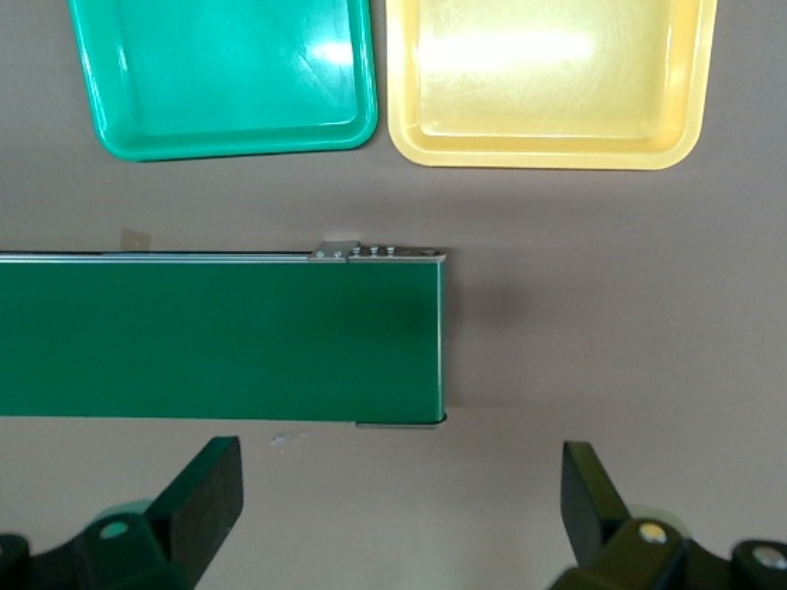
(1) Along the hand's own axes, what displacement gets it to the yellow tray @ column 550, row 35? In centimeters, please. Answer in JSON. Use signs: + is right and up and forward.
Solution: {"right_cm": 10.6, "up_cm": 21.3, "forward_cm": 33.1}
